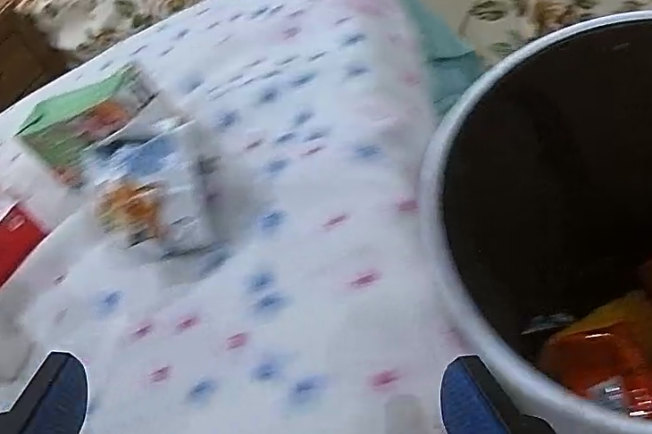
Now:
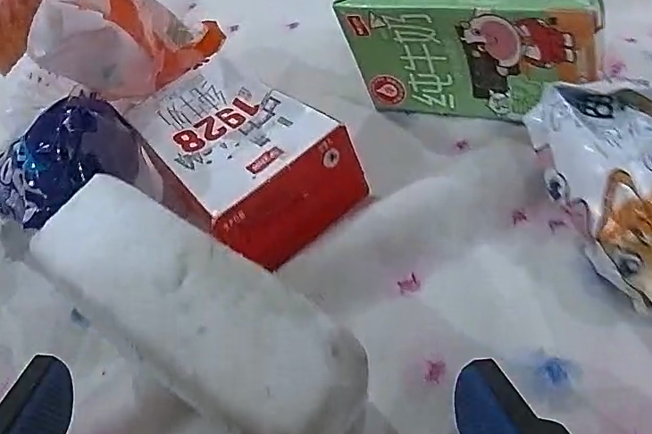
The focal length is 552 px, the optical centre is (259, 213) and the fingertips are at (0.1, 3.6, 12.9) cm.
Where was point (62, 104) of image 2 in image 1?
out of view
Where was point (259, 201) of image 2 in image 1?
out of view
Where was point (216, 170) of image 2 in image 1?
out of view
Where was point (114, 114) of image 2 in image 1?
out of view
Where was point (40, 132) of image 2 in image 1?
out of view
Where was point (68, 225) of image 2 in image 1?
out of view
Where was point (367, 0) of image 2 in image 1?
[32, 130]
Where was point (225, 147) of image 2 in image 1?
out of view
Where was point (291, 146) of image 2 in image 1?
out of view
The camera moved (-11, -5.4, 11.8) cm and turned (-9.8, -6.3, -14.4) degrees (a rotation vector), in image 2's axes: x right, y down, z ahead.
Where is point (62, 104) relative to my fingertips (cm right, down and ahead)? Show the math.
Match in image 1: out of view, so can't triangulate
Estimated depth ≈ 18.2 cm
Right of the camera ≈ -6.9 cm
Down from the camera ≈ -3.8 cm
Offset = (right, down, depth) - fingertips = (-6.9, -3.8, 18.2) - (0.1, 3.6, 12.9) = (-7.0, -7.4, 5.3) cm
If I closed now, would that point be between the fingertips? no
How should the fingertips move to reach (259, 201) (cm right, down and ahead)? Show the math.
Match in image 1: out of view, so can't triangulate
Estimated depth ≈ 15.4 cm
Right of the camera = (x - centre x) · depth / focal length = (259 - 259) · 15.4 / 552 = 0.0 cm
Down from the camera = (y - centre y) · depth / focal length = (201 - 213) · 15.4 / 552 = -0.3 cm
Offset = (right, down, depth) - fingertips = (0.0, -0.3, 15.4) - (0.1, 3.6, 12.9) = (-0.1, -3.9, 2.5) cm
If I closed now, would that point be between the fingertips? no
